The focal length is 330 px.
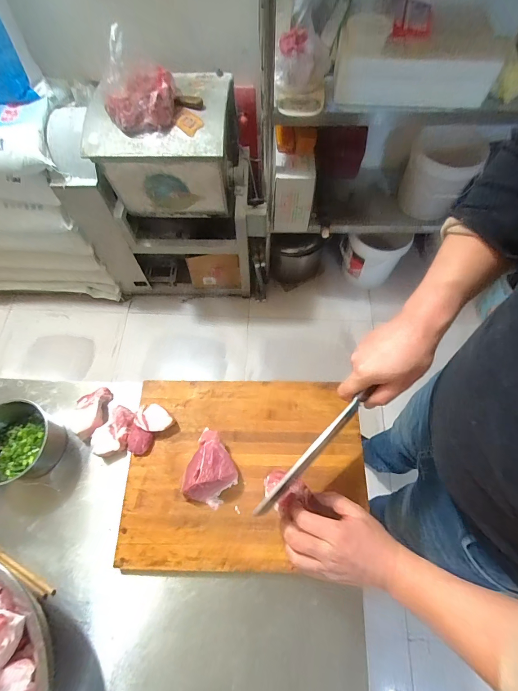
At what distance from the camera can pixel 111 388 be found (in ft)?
2.075

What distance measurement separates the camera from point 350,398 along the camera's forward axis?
44.3 cm

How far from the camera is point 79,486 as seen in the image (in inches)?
22.32

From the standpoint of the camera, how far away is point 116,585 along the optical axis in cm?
50.6

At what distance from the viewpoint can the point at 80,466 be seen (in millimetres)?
582

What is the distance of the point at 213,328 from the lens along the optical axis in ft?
5.206

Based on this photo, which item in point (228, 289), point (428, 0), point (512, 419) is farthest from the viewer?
point (228, 289)

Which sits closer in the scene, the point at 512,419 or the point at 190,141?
the point at 512,419

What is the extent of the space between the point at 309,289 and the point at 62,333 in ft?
4.111

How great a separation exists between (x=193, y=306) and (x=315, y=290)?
0.631 metres

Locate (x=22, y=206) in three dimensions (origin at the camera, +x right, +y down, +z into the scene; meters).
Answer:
(-0.825, -0.485, 1.149)

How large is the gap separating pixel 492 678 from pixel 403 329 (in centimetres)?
35.3

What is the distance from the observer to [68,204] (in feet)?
3.696

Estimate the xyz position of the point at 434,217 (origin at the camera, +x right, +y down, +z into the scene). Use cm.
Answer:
(69.6, -50.6, 130.5)

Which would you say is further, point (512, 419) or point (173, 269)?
point (173, 269)

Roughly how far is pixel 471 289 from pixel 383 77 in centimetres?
77.0

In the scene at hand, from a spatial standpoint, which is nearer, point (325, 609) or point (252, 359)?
point (325, 609)

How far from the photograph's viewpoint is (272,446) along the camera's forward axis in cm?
57.2

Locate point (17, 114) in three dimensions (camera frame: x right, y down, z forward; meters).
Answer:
(-0.730, -0.697, 0.993)

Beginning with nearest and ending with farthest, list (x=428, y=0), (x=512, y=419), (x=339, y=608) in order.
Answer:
(x=512, y=419) < (x=339, y=608) < (x=428, y=0)

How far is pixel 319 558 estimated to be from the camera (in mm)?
423

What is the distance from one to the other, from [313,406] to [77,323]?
4.659 feet

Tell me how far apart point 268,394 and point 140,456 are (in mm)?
246
